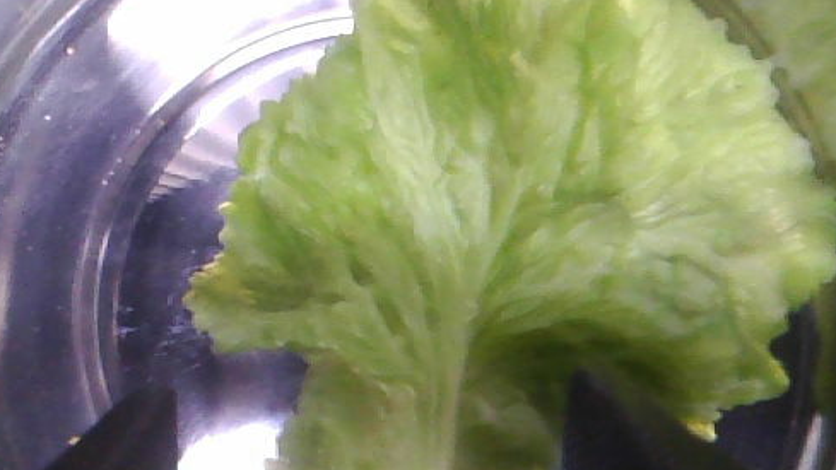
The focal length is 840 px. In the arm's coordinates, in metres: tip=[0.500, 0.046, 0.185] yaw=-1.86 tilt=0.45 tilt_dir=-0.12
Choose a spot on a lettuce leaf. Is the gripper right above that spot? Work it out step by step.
Lettuce leaf: at (522, 224)
Spot straight below the gripper: (371, 420)
Offset right in the picture ≈ 0.022 m
Offset up in the picture ≈ 0.029 m
Picture right, in the arm's axes = (cos(yaw), sin(yaw)) = (cos(-1.86), sin(-1.86)) = (-0.285, -0.958)
Picture up, in the arm's axes = (-sin(yaw), cos(yaw)) = (0.958, -0.285)
Move = offset right * picture right + offset up * picture up = 0.022 * (-0.285, -0.958) + 0.029 * (0.958, -0.285) = (0.022, -0.029) m
Goal = tip + move = (0.500, 0.046) + (0.022, -0.029) = (0.522, 0.017) m
Distance to move = sqrt(0.022^2 + (-0.029)^2) = 0.036 m
Lined up (within 0.02 m)? 0.036 >= 0.02, so no
